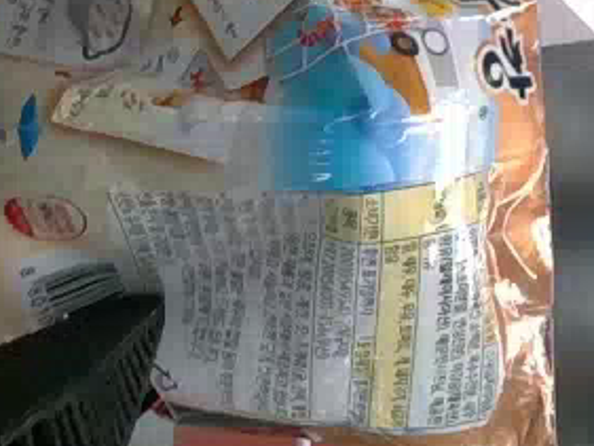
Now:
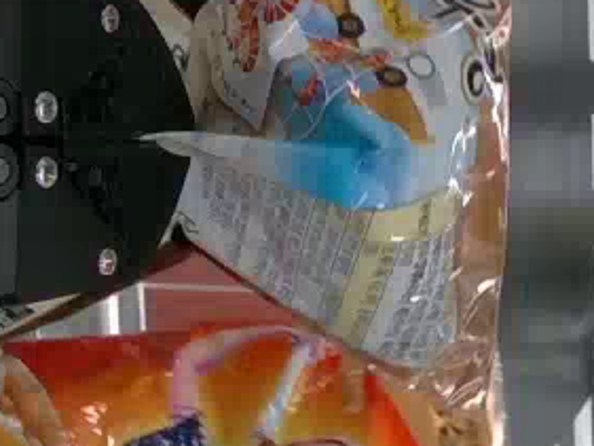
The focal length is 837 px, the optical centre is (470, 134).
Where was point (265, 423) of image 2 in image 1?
out of view
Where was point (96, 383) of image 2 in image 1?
out of view
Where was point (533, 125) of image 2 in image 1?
out of view
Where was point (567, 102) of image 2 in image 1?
out of view
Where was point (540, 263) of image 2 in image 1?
out of view
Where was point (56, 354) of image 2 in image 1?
out of view
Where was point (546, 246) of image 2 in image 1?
out of view
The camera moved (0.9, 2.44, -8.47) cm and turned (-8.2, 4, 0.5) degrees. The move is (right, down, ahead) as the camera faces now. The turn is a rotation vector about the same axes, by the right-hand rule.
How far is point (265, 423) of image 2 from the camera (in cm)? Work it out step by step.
In image 1: out of view, so can't triangulate
Depth by eye ≈ 27.3 cm
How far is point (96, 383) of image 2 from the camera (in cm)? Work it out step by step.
In image 1: out of view, so can't triangulate
Depth by eye ≈ 26.8 cm
